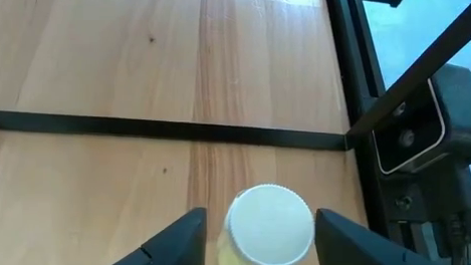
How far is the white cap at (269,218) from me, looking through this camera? 96mm.
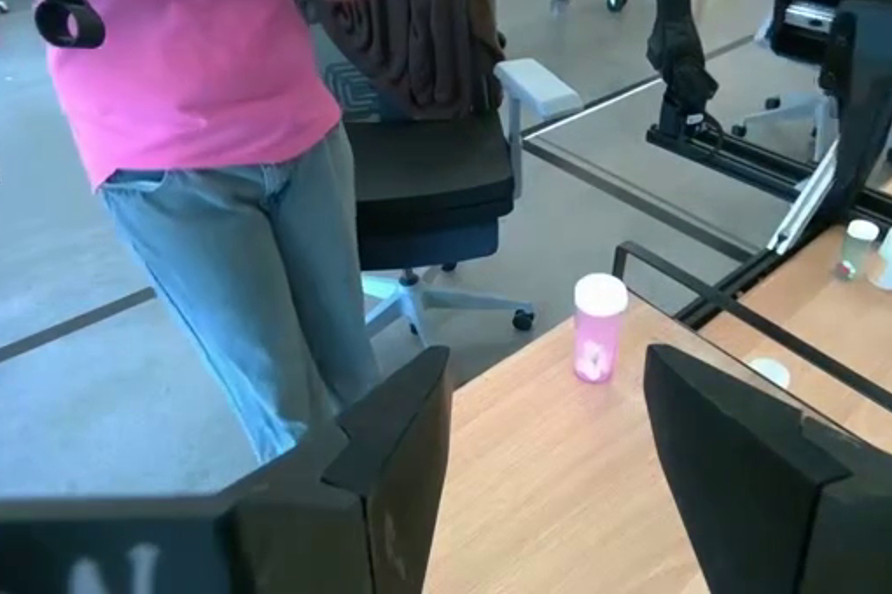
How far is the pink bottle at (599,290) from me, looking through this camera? 289mm.
